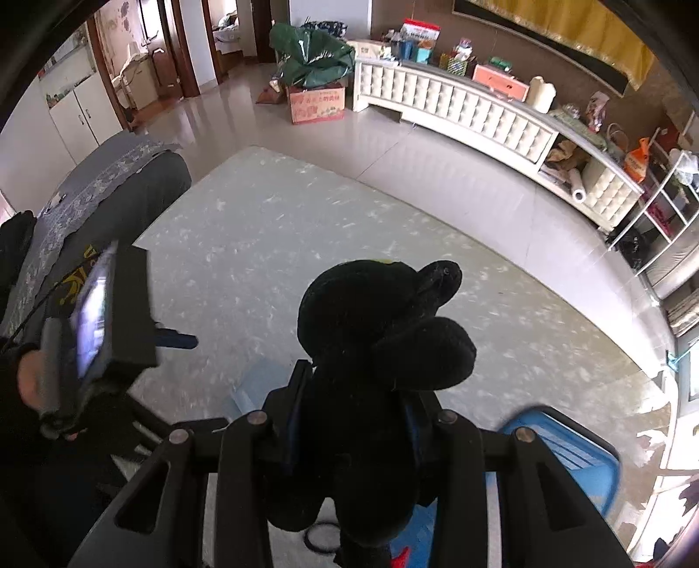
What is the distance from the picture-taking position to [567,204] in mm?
1070

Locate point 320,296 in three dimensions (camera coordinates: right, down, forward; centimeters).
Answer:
(-1.1, -0.1, 10.4)

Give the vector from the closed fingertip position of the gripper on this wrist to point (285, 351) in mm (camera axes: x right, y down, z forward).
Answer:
(-72, 21, 156)

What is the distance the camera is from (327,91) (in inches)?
43.75

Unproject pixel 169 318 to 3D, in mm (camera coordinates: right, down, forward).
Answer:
(-239, 26, 295)

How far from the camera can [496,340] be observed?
0.296 meters

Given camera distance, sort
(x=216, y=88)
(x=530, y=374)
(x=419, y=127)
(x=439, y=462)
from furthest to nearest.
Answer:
(x=216, y=88), (x=419, y=127), (x=530, y=374), (x=439, y=462)

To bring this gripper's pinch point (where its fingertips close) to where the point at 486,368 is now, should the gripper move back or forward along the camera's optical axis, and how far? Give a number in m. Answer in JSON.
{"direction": "forward", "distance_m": 0.150}

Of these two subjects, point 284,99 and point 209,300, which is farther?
point 284,99

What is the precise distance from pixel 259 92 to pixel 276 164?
2019 mm

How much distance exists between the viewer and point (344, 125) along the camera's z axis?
126.8cm

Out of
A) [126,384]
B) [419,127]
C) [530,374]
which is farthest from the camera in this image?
[419,127]

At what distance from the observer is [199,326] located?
29.3cm

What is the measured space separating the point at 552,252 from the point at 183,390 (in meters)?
1.307

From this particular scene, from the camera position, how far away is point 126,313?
0.095 metres

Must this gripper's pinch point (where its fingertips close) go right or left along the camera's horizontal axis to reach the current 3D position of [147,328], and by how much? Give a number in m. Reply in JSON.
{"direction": "left", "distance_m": 0.100}

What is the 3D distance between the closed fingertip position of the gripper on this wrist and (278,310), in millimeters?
199

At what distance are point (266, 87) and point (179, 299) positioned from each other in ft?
6.290

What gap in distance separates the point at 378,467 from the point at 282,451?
3.3 centimetres

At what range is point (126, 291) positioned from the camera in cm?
10.3

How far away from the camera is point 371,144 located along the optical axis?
1174 mm

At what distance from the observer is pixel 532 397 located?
26.0 centimetres

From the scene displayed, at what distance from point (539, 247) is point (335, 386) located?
1.190m

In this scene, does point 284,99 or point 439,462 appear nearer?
point 439,462

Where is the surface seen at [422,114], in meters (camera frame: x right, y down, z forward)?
(0.390, -0.995, 1.150)

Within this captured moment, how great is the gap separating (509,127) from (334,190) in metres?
1.186

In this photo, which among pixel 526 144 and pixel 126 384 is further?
pixel 526 144
